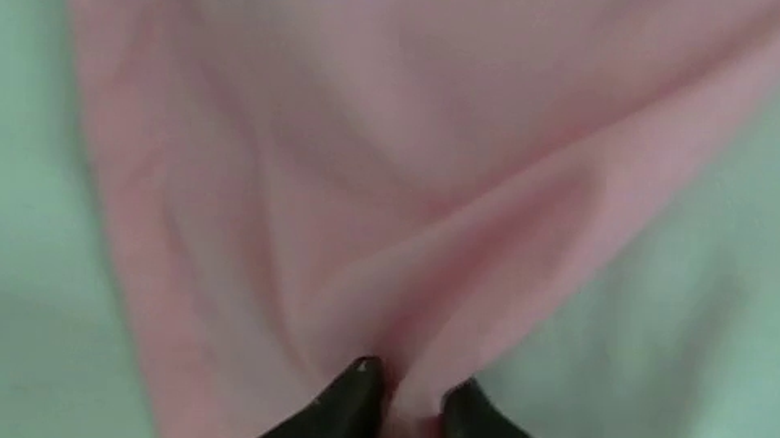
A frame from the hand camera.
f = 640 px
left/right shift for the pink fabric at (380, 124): left: 0.8 cm
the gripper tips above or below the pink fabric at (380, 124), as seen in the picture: below
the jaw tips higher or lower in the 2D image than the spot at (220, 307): lower
